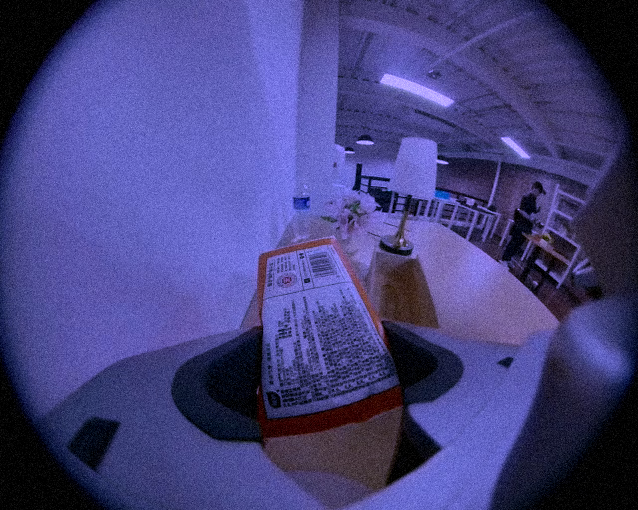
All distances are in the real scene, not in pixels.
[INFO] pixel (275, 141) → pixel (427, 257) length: 0.67 metres
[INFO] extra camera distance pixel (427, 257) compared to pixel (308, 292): 0.39 metres
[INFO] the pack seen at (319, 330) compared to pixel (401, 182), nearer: The pack seen at (319, 330)
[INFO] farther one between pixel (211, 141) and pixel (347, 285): Pixel (211, 141)
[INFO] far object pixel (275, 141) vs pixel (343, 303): Pixel (275, 141)
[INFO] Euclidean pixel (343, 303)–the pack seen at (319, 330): 0.02 metres
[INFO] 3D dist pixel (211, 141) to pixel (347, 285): 0.24 metres
